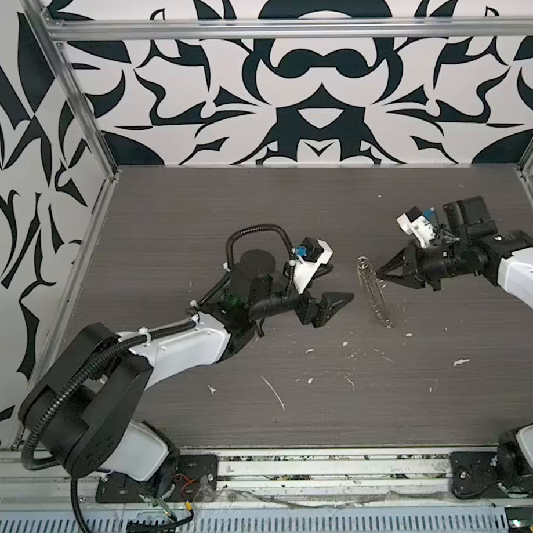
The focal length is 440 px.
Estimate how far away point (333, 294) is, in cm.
74.9
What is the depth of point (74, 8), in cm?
92.7
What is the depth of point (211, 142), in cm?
121.4
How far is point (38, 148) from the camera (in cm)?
95.8
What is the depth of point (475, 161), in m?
1.273
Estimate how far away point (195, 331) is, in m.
0.587
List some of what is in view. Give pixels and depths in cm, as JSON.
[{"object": "white slotted cable duct", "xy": [432, 520], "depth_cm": 72.2}]
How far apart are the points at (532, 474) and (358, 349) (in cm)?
35.8
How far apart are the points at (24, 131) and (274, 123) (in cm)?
56.7
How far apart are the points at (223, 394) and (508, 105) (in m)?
0.977
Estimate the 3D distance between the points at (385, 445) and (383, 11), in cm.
85.6
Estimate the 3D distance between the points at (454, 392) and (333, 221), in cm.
47.0
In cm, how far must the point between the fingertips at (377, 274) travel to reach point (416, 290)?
7.7
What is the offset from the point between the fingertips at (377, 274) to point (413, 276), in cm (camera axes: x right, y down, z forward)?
4.2, -0.9, -9.3
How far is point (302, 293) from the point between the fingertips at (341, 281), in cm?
10.4
